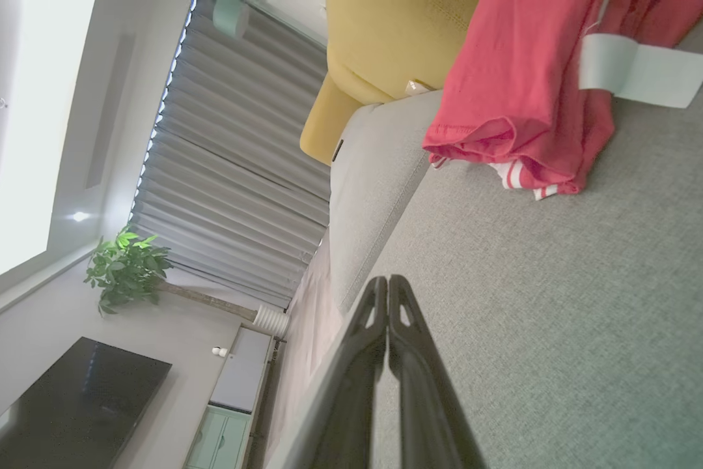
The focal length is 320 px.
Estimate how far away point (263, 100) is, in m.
3.352
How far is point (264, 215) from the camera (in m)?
3.844
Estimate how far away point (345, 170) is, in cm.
133.5
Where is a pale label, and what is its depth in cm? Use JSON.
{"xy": [644, 68], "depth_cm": 15.1}
